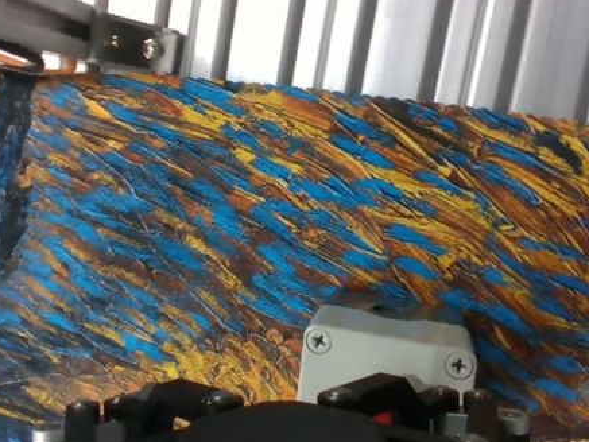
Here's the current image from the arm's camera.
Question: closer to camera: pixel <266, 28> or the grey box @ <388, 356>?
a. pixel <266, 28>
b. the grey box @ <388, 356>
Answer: b

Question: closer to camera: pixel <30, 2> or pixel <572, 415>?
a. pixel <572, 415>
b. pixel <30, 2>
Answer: b

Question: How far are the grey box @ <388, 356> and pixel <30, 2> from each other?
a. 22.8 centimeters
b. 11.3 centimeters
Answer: a

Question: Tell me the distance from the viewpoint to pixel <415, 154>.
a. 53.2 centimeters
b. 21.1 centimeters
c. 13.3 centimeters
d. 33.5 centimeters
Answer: d

